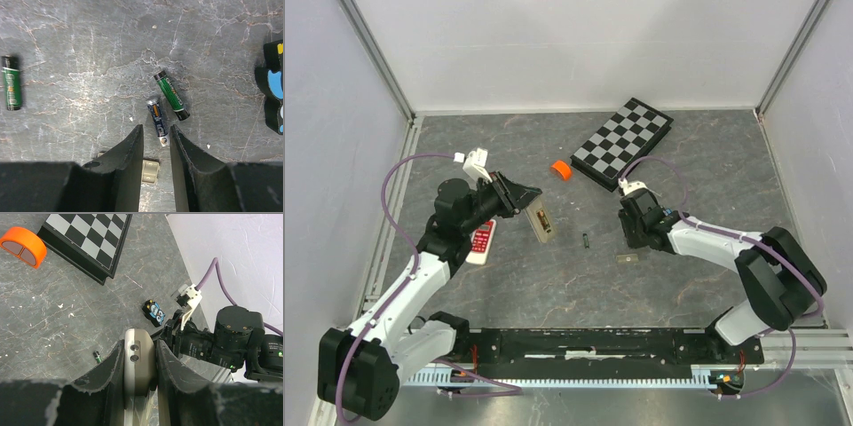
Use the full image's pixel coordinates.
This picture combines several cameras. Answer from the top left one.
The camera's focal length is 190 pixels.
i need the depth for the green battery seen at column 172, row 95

14.6 centimeters

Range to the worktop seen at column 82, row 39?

15.0 centimeters

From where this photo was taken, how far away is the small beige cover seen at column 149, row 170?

17.4 centimeters

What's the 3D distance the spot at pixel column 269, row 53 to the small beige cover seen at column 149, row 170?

13.7 centimeters

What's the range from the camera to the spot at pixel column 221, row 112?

15.4 centimeters

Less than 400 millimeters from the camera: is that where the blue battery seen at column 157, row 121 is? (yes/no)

yes

